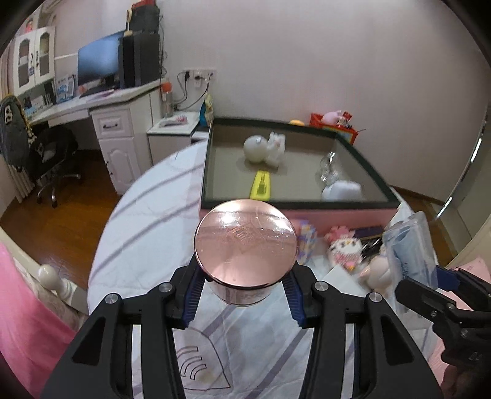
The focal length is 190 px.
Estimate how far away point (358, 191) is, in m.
0.214
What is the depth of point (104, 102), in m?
0.720
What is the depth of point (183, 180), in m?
0.273
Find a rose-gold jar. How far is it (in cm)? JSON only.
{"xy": [244, 240], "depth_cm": 8.0}
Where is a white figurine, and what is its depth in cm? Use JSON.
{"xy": [258, 150], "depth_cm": 29.3}
